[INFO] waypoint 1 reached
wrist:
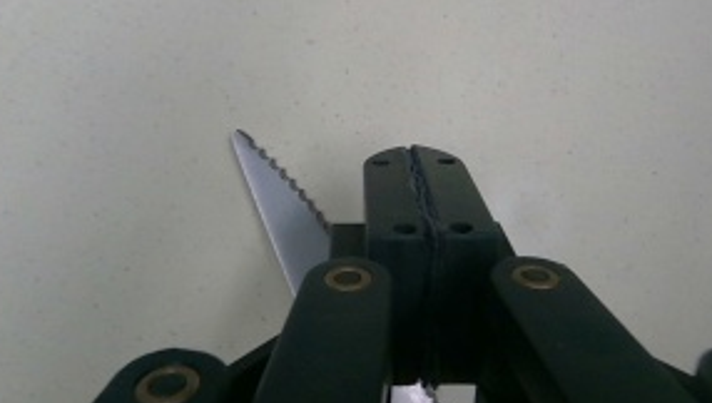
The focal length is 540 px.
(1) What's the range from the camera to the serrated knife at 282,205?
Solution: About 11.6 centimetres.
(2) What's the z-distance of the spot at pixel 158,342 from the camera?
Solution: Its depth is about 10.8 centimetres.
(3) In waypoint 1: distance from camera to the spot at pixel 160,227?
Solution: Depth: 11.2 centimetres.
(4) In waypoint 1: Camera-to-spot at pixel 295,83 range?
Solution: About 12.1 centimetres from the camera.
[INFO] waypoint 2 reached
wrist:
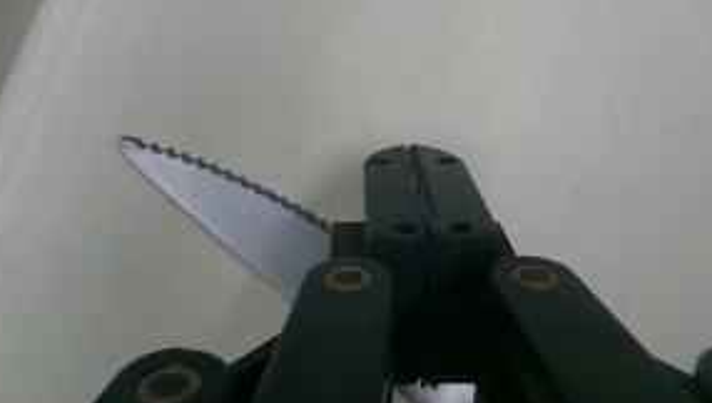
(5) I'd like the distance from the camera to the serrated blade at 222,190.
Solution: Its depth is about 10.8 centimetres.
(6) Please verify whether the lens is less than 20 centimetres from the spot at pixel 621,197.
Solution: Yes.
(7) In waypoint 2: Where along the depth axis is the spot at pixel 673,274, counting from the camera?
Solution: It's 11.2 centimetres away.
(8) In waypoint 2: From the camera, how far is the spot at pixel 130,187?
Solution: Estimated at 10.7 centimetres.
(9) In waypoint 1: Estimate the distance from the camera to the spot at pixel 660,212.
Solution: It's roughly 12.8 centimetres from the lens.
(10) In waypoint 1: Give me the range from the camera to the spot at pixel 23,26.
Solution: Roughly 11.5 centimetres from the viewpoint.
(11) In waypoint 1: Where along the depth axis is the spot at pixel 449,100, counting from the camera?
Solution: The spot at pixel 449,100 sits about 12.5 centimetres away.
